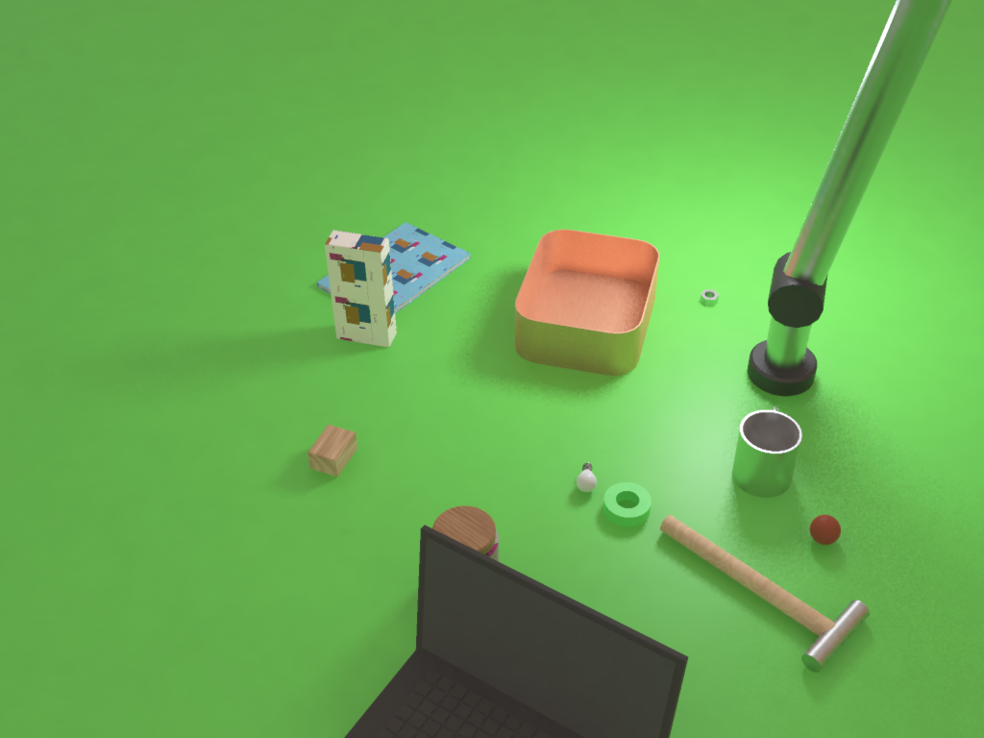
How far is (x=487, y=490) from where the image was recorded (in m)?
1.660

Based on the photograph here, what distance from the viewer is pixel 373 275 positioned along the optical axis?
5.886ft

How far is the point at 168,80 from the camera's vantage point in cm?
253.5

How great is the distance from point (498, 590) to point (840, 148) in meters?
0.722

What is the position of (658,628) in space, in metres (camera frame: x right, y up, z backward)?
(0.207, -0.323, -1.486)

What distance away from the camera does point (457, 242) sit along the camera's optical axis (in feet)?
6.864

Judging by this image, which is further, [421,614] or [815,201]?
[815,201]

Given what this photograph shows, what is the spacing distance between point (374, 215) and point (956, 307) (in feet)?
3.304

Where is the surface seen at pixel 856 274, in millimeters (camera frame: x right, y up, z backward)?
(614, 159, -2012)

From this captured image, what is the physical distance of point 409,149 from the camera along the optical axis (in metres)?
2.320

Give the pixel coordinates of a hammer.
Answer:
(775,596)

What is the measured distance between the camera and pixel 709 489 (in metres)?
1.657

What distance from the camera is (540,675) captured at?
134.4 centimetres

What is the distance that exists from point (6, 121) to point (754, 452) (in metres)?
1.680

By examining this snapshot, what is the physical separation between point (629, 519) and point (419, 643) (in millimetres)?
339

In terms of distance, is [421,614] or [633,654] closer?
[633,654]

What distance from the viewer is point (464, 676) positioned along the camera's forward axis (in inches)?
56.09
